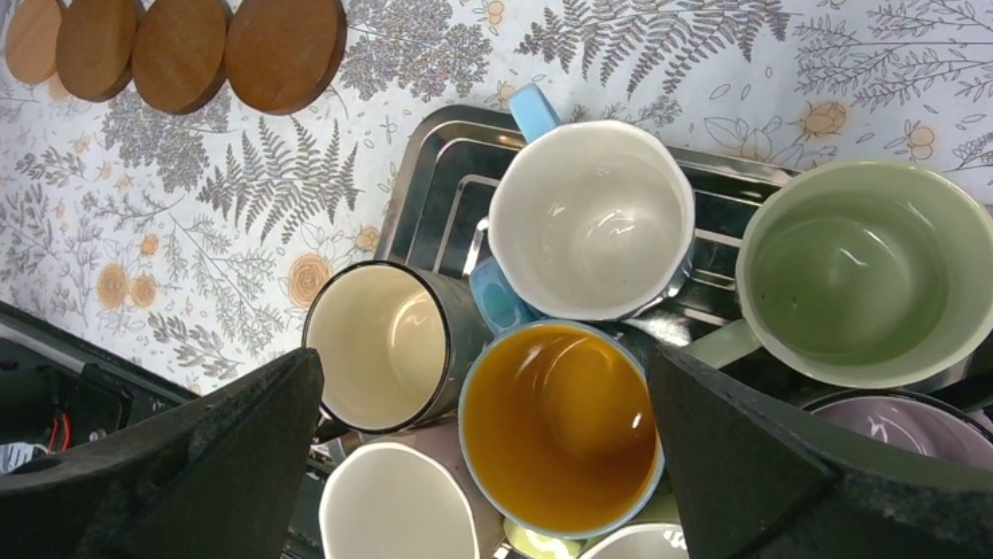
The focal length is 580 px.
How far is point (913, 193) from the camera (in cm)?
22.3
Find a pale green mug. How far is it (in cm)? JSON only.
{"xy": [870, 275], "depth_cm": 28.5}
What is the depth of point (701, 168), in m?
0.317
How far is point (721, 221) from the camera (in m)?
0.318
